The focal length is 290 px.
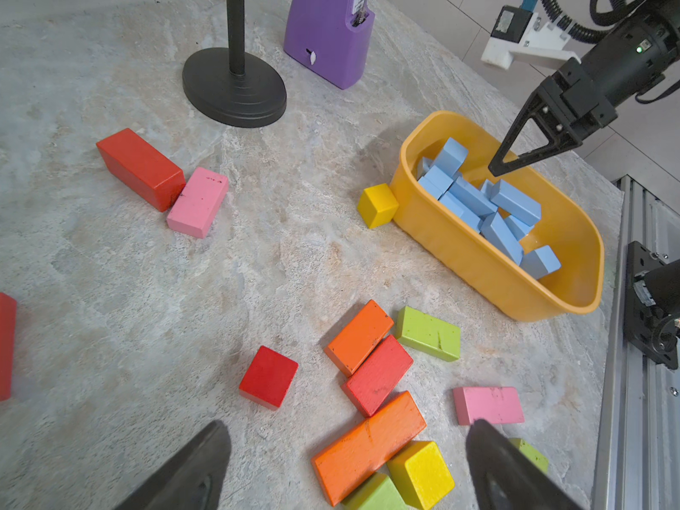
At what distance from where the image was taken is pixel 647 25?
0.788 ft

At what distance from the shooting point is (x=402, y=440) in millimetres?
202

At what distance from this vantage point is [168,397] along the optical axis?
18.9 cm

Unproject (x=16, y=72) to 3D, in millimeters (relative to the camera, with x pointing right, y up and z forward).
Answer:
(-286, 152, 272)

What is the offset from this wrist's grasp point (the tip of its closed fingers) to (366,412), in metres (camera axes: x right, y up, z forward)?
(0.015, -0.054, 0.112)

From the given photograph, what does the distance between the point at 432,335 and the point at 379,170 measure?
0.194 m

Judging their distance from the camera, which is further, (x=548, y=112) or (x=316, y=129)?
(x=316, y=129)

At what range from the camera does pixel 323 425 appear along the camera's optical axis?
0.671 ft

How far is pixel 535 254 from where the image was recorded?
0.309 meters

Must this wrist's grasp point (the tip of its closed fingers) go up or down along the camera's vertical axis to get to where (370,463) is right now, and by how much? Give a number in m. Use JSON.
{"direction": "down", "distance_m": 0.080}

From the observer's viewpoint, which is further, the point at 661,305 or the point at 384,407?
the point at 661,305

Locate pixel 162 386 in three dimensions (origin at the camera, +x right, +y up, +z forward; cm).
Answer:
(-11.7, -8.1, 19.1)

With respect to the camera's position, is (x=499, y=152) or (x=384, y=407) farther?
(x=499, y=152)

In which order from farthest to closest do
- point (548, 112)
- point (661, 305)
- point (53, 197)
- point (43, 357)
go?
1. point (661, 305)
2. point (548, 112)
3. point (53, 197)
4. point (43, 357)

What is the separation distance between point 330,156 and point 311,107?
0.078 m

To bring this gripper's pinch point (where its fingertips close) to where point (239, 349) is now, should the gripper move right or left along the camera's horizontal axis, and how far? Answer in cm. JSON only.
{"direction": "left", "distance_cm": 7.8}

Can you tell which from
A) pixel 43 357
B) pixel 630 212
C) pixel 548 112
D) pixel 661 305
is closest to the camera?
pixel 43 357

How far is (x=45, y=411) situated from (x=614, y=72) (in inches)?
19.24

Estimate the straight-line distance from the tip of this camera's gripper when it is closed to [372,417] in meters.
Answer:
0.127

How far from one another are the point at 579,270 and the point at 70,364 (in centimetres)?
45.4

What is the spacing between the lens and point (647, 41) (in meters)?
0.241

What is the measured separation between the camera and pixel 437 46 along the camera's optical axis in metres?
0.556

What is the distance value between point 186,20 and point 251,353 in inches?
15.68

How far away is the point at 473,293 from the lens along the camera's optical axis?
0.986 ft

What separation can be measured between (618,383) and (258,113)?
0.482 meters

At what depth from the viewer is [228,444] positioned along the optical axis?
0.092 meters

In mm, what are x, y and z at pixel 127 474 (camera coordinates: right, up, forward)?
(-123, -120, 167)
